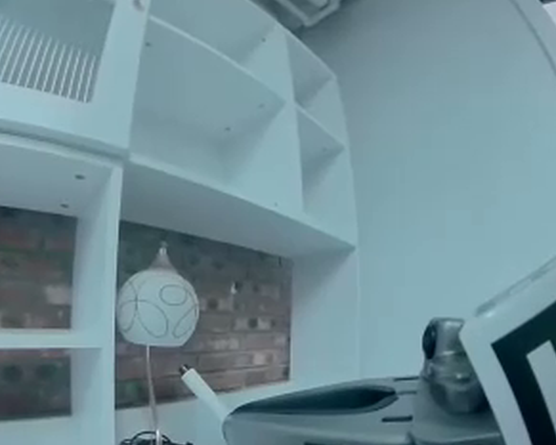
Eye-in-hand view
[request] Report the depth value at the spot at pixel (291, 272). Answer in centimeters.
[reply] 111.0
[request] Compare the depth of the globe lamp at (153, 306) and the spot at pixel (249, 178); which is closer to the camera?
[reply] globe lamp at (153, 306)
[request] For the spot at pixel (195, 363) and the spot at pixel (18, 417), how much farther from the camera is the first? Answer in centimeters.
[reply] 36.8
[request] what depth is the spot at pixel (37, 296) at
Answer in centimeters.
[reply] 44.3
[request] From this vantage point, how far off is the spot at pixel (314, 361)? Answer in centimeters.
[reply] 85.5
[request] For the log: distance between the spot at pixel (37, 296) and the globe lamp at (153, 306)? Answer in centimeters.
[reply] 33.0
